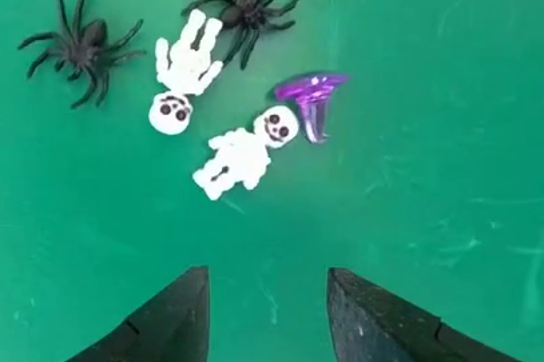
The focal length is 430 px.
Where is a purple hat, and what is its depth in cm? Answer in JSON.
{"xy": [312, 99], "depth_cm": 13.9}
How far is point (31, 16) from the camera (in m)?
0.122
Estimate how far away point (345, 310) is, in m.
0.092
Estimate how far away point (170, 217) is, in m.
0.141
